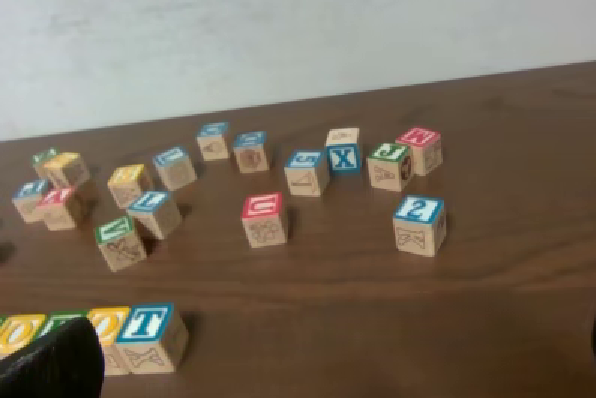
If the cube at [264, 212] were pushed sideways until it fit snugly against the wooden block at [421, 212], which way would it travel in the photo, left or right? -> Right
If I want to set a napkin beside the cube at [264, 212] on the side away from the wooden block at [421, 212], which side of the cube at [264, 212] is that in the image, right or left? -> Left
